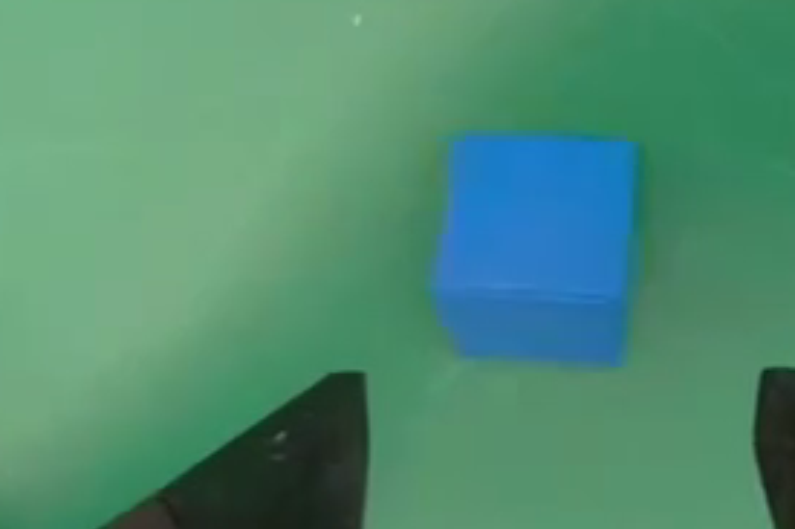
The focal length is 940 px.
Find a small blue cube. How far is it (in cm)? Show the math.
Location: (536, 244)
Opposite edges: (440, 241), (630, 253)
Apparent size = √((630 - 440)² + (253 - 241)²) = 190 px
Real size ≈ 2.5 cm
Depth = focal length × real size / apparent size = 940 × 2.5 / 190 = 12.4 cm
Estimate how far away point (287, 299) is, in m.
0.16
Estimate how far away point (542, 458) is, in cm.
16.1
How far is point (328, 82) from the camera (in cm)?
14.6
